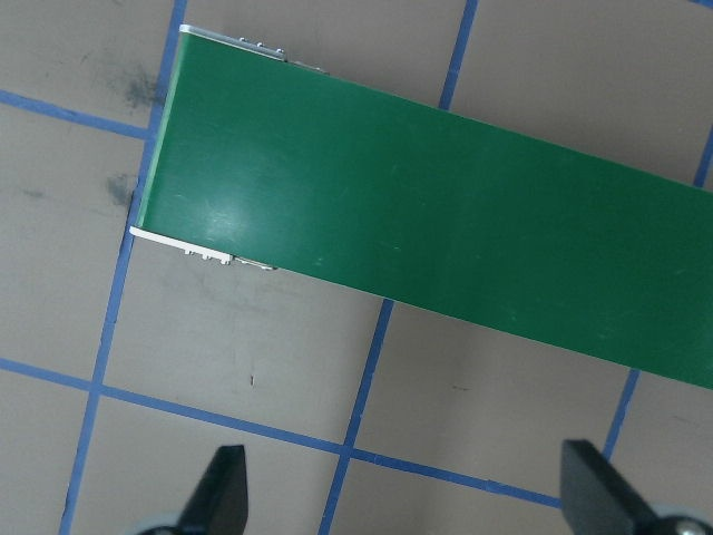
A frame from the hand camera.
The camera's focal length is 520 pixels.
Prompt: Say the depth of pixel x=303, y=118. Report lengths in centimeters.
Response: Approx. 38.3 cm

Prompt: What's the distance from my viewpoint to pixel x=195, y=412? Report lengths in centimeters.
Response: Approx. 48.1 cm

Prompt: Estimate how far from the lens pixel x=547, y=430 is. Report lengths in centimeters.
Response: Approx. 48.8 cm

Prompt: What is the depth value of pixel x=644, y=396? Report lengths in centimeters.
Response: Approx. 48.5 cm

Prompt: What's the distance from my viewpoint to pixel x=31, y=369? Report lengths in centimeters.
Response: Approx. 47.4 cm

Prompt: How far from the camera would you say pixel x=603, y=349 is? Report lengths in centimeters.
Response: Approx. 40.6 cm

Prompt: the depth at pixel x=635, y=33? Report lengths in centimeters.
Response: Approx. 45.0 cm

